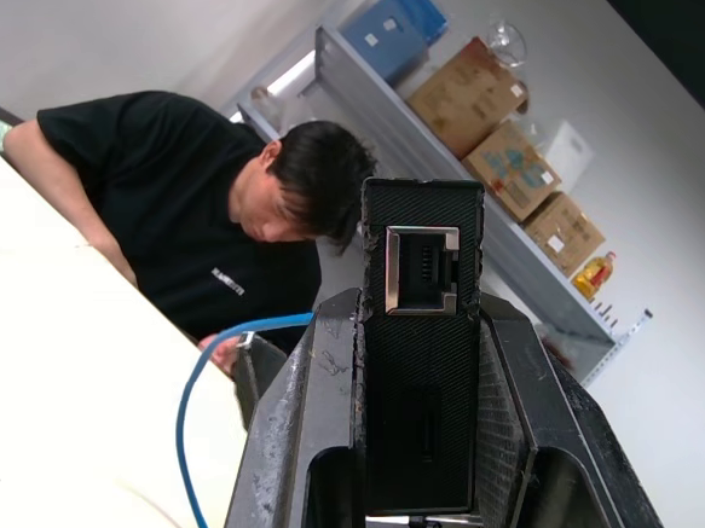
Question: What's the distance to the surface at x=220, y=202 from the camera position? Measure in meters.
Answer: 0.876 meters.

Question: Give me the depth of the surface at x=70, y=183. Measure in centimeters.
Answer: 78.4 centimeters.

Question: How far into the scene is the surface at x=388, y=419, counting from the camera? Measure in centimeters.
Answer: 8.4 centimeters.

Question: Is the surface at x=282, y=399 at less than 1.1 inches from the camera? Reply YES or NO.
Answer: NO.

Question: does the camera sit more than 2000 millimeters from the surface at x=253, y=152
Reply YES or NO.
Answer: NO.

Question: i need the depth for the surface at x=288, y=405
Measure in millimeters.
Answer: 67 millimeters.

